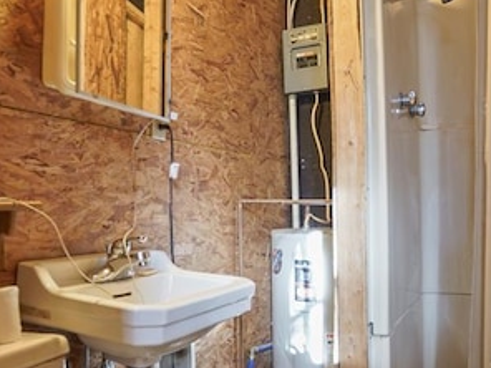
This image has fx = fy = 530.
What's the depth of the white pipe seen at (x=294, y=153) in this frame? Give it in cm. 223.1 cm
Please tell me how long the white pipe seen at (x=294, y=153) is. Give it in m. 0.554 m
